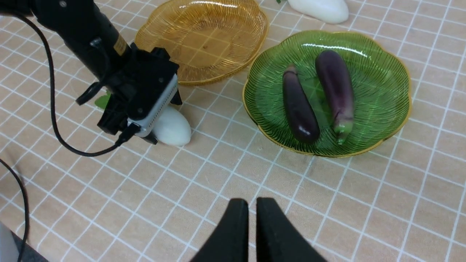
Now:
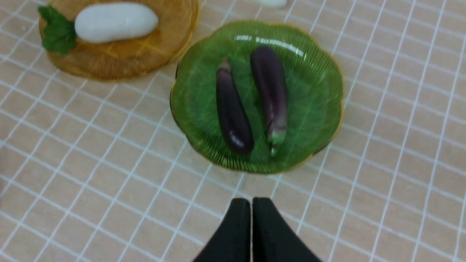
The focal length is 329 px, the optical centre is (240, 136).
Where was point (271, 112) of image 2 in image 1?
[337, 106]
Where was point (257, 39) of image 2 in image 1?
[321, 46]
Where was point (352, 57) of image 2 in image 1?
[415, 60]
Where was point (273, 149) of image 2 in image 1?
[340, 139]
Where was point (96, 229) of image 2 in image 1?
[175, 205]
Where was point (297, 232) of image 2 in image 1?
[368, 216]
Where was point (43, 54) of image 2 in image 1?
hidden
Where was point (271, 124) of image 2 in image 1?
[337, 115]
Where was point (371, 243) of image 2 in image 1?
[450, 229]
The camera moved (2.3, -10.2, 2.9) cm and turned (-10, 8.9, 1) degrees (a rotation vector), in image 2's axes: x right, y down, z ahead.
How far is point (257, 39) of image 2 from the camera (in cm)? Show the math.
Match in image 1: (321, 46)
Lens distortion: small
Without the rotation = (321, 46) rotated by (10, -8.9, -1) degrees = (270, -17)
Parallax in y = -17 − 39 = -56 px
Pixels from centre = -17 − 136 = -153 px
Depth = (focal length × move down − pixels from centre × move ahead) ÷ parallax = (329 × (-10.2) − (-153) × 2.9) ÷ (-56) = (-3355.8 − (-443.7)) ÷ (-56) = -2912.1 ÷ (-56) = 52.0 cm
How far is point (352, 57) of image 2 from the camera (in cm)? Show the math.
Match in image 1: (415, 60)
Lens distortion: small
Without the rotation = (415, 60) rotated by (10, -8.9, -1) degrees = (360, 1)
Parallax in y = 1 − 57 = -56 px
Pixels from centre = 1 − 136 = -135 px
Depth = (focal length × move down − pixels from centre × move ahead) ÷ parallax = (329 × (-10.2) − (-135) × 2.9) ÷ (-56) = (-3355.8 − (-391.5)) ÷ (-56) = -2964.3 ÷ (-56) = 52.9 cm
